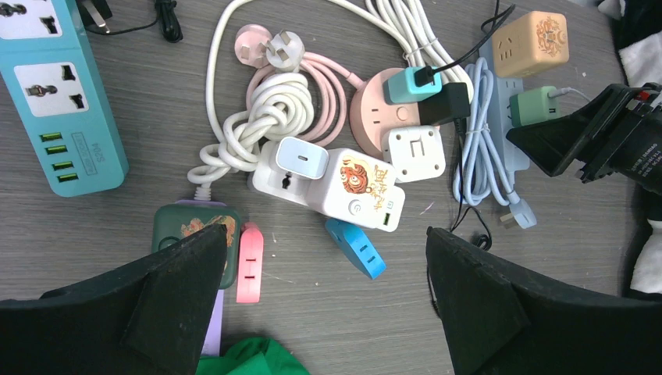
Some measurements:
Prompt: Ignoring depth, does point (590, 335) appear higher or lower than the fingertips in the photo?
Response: Point (590, 335) is lower in the photo.

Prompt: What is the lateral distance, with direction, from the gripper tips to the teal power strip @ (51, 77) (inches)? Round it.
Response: My estimate is 7in to the left.

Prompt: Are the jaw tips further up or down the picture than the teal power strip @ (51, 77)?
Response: The jaw tips are further down in the picture.

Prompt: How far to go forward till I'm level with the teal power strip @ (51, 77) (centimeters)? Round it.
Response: That'd be 12cm.

